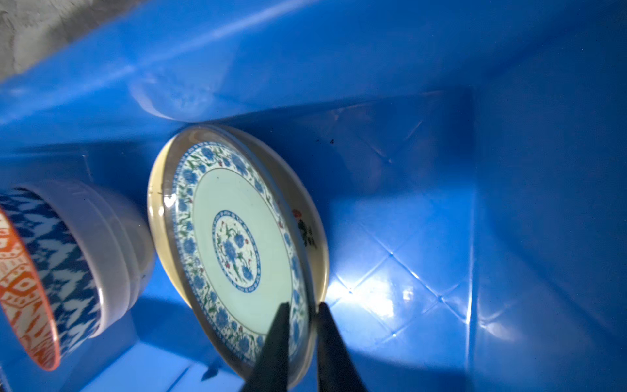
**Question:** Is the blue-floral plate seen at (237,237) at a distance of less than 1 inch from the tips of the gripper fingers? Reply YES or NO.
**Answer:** NO

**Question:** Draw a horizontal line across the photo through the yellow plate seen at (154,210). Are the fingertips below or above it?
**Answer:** below

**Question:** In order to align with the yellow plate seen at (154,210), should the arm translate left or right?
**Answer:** left

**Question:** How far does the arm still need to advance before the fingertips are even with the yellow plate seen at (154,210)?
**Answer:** 3.3 inches

